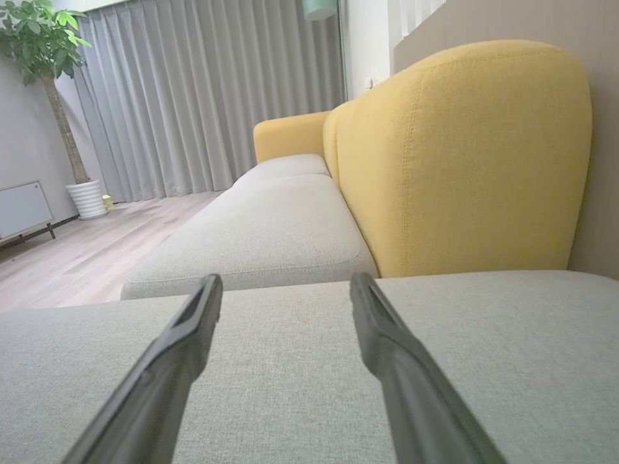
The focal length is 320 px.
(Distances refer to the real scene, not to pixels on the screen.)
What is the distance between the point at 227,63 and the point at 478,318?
12.529 ft

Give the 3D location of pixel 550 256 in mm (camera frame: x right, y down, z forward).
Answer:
(405, 43, 559)

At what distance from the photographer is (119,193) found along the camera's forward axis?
384.4cm

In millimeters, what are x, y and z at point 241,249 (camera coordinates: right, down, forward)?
(-149, 37, 684)

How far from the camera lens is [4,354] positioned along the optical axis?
34.1cm

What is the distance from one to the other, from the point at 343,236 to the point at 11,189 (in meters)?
2.698

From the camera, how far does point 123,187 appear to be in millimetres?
3820

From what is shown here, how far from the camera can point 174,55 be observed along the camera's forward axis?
11.224 feet

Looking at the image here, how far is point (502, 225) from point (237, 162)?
354.5 cm

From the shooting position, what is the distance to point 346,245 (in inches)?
26.82

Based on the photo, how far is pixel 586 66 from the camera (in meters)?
0.540

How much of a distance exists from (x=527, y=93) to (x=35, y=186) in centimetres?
312.5

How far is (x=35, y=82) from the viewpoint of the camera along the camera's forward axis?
287.7cm

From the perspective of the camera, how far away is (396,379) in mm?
73

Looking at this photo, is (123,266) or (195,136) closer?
(123,266)

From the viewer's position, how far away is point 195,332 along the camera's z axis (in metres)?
0.079

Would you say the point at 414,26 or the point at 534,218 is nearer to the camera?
the point at 534,218

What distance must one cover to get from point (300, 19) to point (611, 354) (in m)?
3.878

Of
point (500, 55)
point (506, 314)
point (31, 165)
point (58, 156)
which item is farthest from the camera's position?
point (58, 156)

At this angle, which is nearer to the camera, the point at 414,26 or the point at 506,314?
the point at 506,314

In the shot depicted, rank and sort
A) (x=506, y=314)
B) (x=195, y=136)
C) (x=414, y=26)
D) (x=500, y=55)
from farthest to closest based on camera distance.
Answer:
(x=195, y=136)
(x=414, y=26)
(x=500, y=55)
(x=506, y=314)

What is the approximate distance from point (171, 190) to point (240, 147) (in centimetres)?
102.3

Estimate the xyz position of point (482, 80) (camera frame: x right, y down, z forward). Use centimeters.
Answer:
(24.5, -21.4, 48.5)
